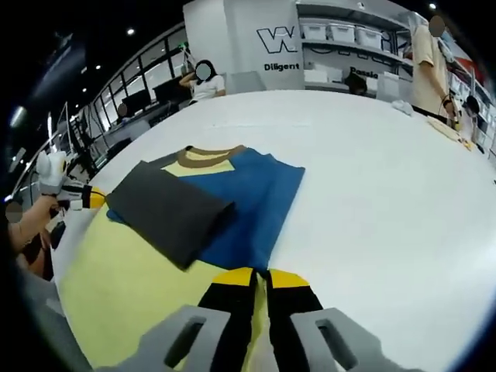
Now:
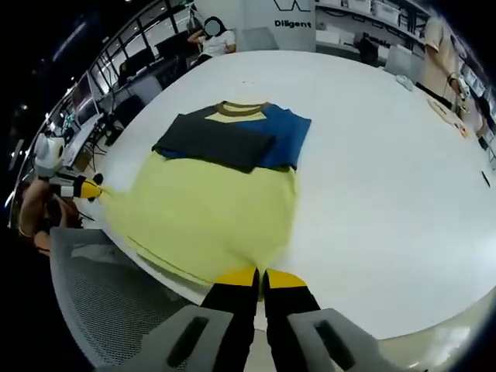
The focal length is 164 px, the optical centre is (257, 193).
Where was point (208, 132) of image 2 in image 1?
[153, 191]
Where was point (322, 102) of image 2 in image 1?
[317, 140]
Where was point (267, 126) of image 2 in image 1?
[232, 183]
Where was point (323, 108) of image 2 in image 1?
[320, 147]
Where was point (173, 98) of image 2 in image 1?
[146, 143]
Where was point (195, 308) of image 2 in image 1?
on the gripper
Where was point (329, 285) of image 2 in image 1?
out of view
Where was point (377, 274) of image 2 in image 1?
out of view
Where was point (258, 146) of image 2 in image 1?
[210, 218]
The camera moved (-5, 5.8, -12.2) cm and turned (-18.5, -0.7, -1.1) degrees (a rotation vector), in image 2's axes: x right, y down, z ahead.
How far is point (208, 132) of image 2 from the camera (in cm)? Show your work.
In image 1: (153, 191)
Lens distortion: too large to triangulate
Estimated depth ≈ 32.9 cm
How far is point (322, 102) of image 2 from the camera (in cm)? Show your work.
In image 1: (317, 140)
Lens distortion: too large to triangulate
Estimated depth ≈ 35.3 cm
